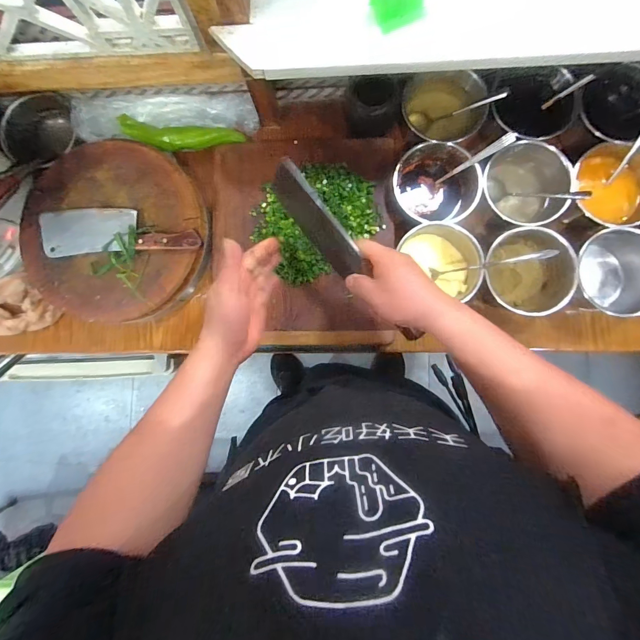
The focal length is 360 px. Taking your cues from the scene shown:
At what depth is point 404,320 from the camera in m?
0.40

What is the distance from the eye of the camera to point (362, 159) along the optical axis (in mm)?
592

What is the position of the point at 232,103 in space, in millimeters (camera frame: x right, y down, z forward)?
(-154, -380, 597)

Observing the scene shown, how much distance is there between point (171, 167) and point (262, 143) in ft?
0.54

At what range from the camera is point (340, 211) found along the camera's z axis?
1.863 feet

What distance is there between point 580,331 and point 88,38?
0.86 metres

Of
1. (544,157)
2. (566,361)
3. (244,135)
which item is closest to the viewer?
(544,157)

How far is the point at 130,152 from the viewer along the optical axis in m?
0.56

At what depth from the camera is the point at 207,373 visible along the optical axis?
0.40m

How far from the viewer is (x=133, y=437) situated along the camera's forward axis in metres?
0.38

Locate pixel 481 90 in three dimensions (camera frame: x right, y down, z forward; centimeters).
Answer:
(25.3, -36.2, 54.4)

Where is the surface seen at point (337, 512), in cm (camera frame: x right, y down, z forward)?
(1.1, 12.1, 24.1)

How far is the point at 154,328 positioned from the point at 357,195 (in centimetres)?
42.7

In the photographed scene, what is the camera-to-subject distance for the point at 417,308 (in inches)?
15.59

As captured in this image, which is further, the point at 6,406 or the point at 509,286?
the point at 6,406

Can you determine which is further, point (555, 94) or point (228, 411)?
point (228, 411)

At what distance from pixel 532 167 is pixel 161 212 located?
2.005 ft

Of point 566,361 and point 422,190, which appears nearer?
point 422,190

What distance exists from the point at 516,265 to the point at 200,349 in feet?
1.64

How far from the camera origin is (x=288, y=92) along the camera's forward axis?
60.8 cm

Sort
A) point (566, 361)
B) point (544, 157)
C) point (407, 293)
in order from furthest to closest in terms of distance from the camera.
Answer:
point (566, 361), point (544, 157), point (407, 293)

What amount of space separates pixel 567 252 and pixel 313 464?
0.51 meters

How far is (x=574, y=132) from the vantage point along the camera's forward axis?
57.5 cm
